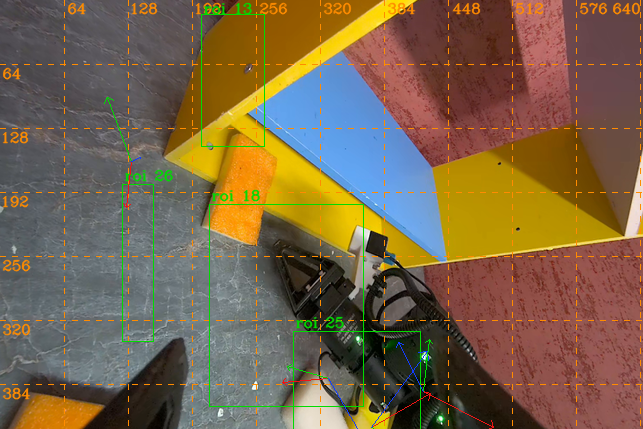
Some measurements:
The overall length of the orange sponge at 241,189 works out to twelve centimetres.
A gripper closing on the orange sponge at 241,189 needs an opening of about seven centimetres.
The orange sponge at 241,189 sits thirty-seven centimetres from the camera.
